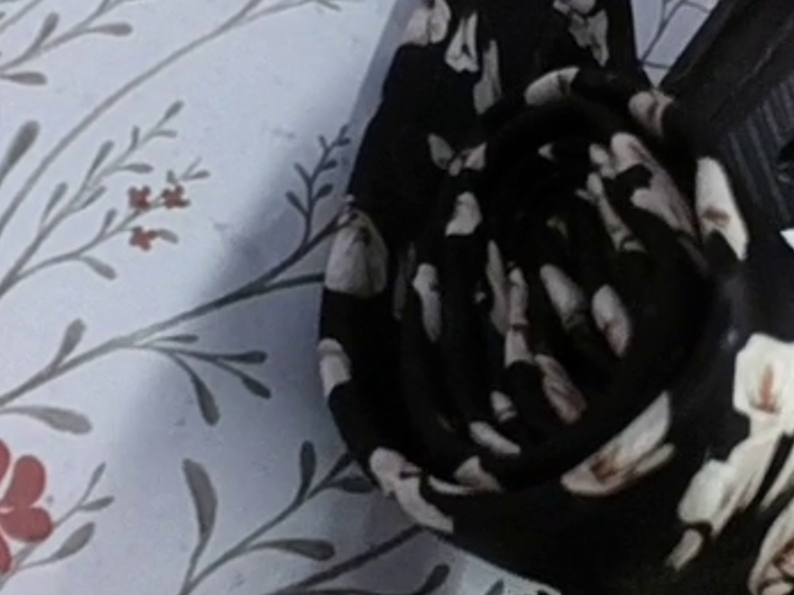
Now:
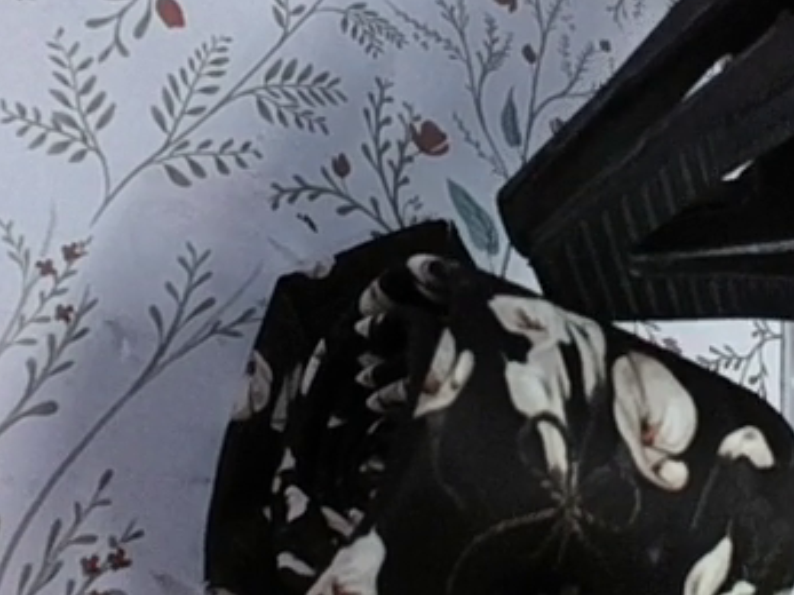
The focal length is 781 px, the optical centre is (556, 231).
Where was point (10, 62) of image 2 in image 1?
out of view
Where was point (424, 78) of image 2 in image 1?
out of view
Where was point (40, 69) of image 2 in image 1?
out of view
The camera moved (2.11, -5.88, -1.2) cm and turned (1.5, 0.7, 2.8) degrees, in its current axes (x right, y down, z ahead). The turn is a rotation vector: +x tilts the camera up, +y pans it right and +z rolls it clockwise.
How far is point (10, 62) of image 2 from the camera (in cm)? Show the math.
Match in image 1: out of view, so can't triangulate
Estimated depth: about 14.2 cm
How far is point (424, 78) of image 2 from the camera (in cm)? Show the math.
Match in image 1: out of view, so can't triangulate
Estimated depth: about 22.6 cm
